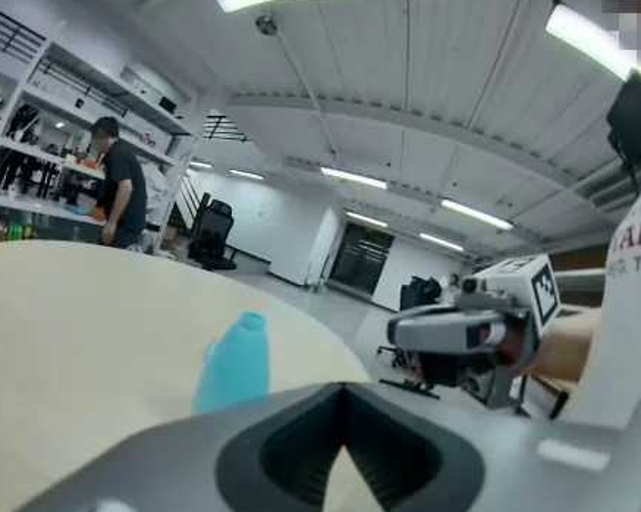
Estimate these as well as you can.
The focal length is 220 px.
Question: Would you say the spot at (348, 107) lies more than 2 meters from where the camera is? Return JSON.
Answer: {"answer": true}

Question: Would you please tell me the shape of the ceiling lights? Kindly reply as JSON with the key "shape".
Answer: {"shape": "long and narrow strips"}

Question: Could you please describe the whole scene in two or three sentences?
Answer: A light-coloured round table with a blue bottle on it stands in a large, bright indoor space with a white ceiling and long strip lights. A person in dark clothing is by some shelves on the left, and an office chair stands further back. On the right, someone's arm is near a gripper-like device with a black-and-white square marker on it.

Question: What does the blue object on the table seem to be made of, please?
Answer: Most likely plastic

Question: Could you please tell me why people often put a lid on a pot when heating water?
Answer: A lid keeps the heat in, so the water boils sooner.

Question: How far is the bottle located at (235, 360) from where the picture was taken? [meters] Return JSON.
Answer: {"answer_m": 0.19}

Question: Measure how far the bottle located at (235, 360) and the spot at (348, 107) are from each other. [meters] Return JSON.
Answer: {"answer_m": 3.00}

